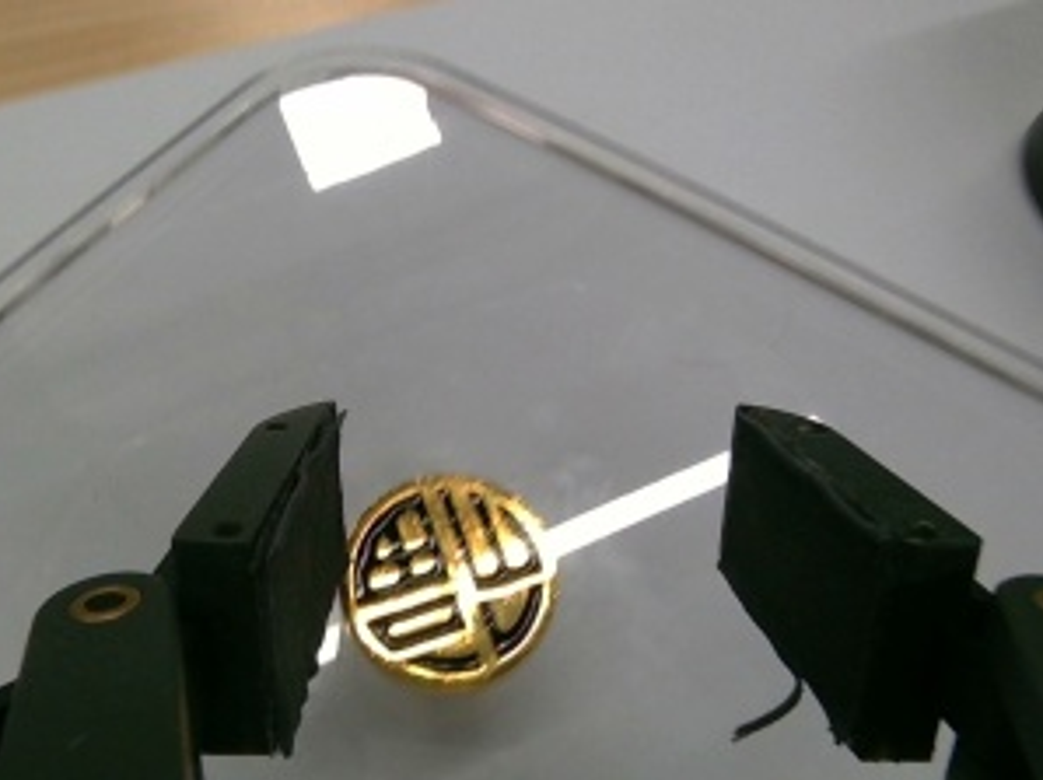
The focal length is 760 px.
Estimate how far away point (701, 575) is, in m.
0.151
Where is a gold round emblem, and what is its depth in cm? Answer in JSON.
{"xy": [449, 571], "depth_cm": 11.0}
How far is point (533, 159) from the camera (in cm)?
19.9
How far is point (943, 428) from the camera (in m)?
0.169
